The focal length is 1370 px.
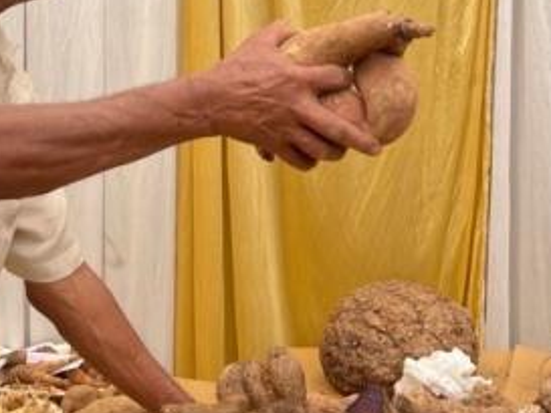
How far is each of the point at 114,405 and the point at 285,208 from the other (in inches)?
49.8

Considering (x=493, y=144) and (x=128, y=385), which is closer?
(x=128, y=385)

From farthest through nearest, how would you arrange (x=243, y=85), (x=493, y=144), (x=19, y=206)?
(x=493, y=144) → (x=19, y=206) → (x=243, y=85)

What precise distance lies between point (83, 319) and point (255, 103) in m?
1.32

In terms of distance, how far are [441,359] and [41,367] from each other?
124cm

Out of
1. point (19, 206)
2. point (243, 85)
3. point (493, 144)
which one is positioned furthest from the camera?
point (493, 144)

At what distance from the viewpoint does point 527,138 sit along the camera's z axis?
14.8ft

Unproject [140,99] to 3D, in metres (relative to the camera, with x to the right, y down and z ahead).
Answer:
(-0.21, -0.17, 2.26)

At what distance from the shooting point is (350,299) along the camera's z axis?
160 inches

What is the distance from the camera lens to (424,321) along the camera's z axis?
12.9ft

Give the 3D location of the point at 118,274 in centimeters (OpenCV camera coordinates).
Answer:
(-52, 23, 467)

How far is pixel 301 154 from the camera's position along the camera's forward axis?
231 centimetres

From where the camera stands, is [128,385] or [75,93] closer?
[128,385]

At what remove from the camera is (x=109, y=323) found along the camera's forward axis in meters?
3.44

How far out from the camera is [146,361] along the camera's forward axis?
11.4 feet

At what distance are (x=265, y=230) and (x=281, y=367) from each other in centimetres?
151

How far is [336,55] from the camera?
91.9 inches

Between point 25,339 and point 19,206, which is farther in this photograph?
point 25,339

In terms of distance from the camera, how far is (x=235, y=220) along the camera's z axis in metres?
4.59

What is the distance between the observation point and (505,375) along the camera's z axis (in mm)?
4072

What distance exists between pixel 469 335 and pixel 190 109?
1920mm

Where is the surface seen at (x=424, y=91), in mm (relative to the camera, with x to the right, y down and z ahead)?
(492, -381, 4516)

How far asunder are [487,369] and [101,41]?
5.34 feet
